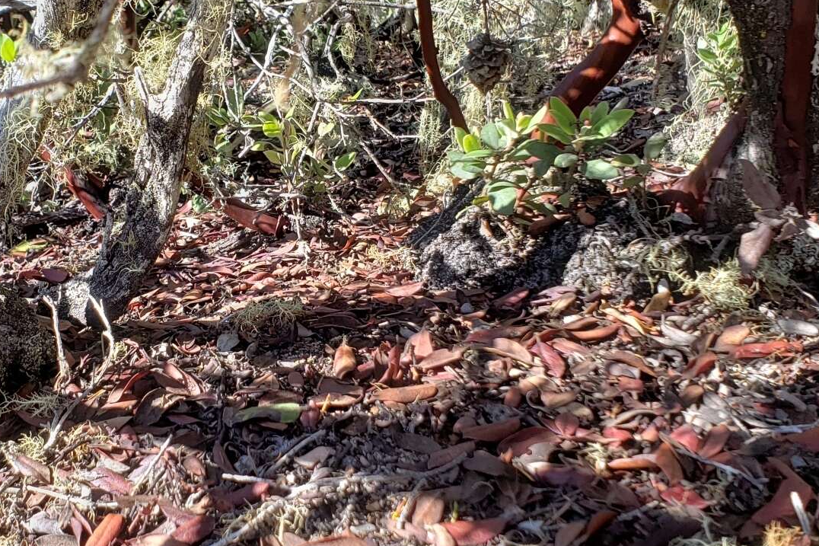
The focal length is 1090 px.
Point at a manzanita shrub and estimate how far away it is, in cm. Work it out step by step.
Location: (543, 158)
Opposite edges: (450, 170), (638, 156)
Apparent size = sqrt((638 - 450)^2 + (170 - 156)^2) = 189 px
Physical size ≈ 16.4 cm
Distance from the camera = focal length * physical size / apparent size = 1090 * 16.4 / 189 = 94.6 cm
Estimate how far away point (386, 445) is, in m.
0.789
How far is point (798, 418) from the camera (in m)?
0.770
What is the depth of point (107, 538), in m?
0.743
